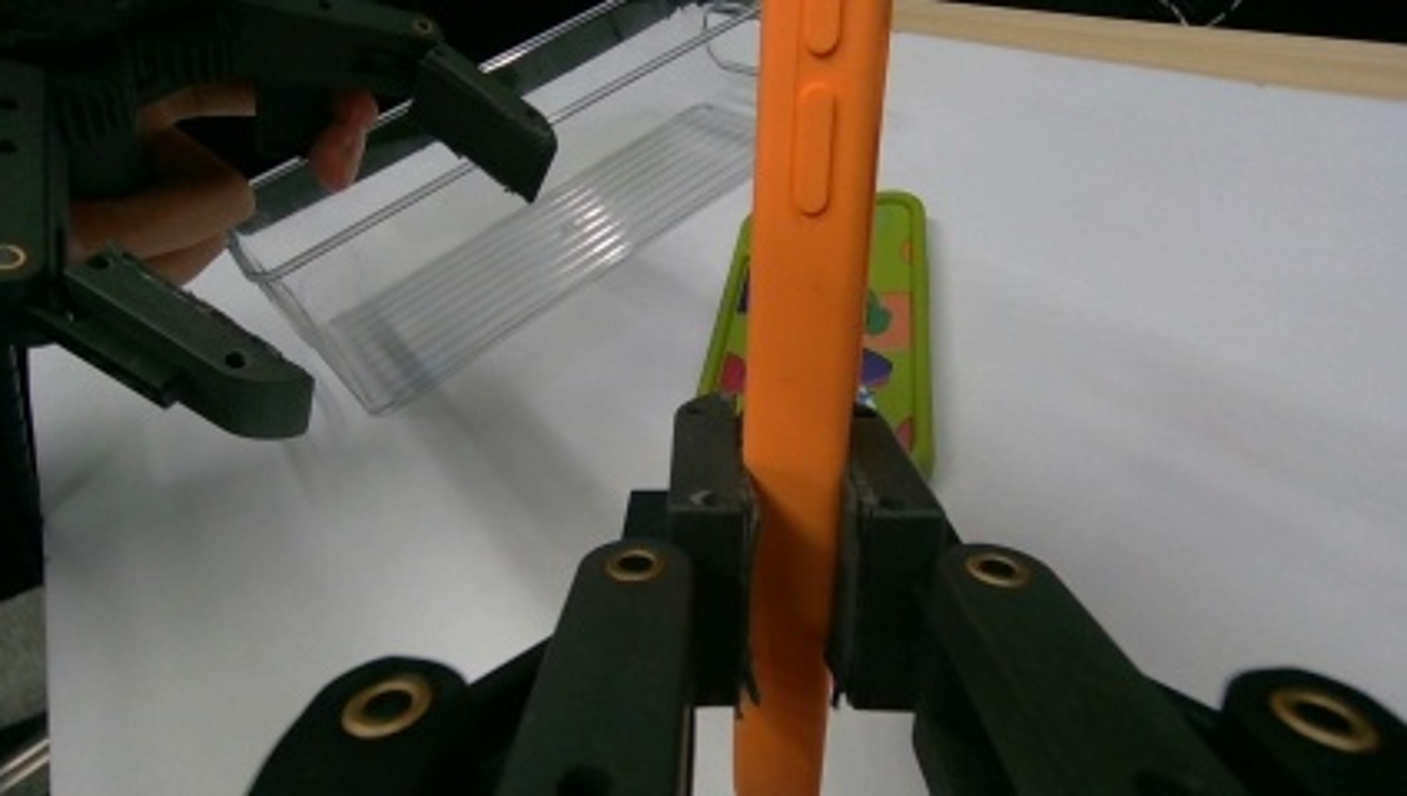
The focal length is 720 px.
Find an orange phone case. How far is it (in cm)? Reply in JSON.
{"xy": [824, 34], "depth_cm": 6.5}
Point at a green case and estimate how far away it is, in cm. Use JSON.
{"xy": [890, 386], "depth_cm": 22.5}
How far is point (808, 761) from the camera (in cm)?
9.0
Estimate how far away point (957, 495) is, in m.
0.205
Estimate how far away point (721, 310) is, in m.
0.272
